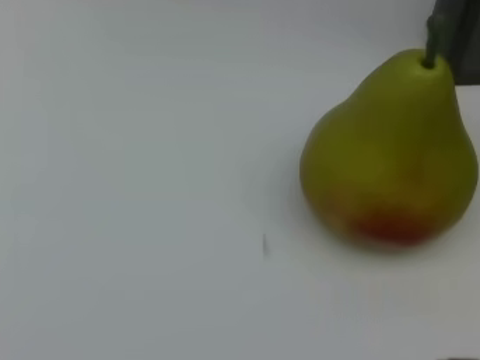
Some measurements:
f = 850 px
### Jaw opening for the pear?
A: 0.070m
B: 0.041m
A

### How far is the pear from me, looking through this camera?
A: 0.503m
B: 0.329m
B

